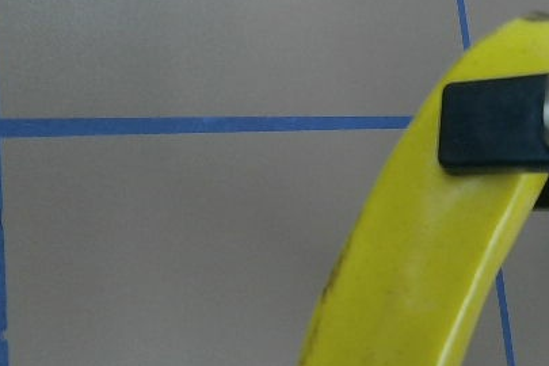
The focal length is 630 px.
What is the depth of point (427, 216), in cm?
14.8
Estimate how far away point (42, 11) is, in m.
0.344
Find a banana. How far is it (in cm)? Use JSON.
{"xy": [403, 297], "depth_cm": 14.4}
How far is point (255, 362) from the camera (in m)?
0.386
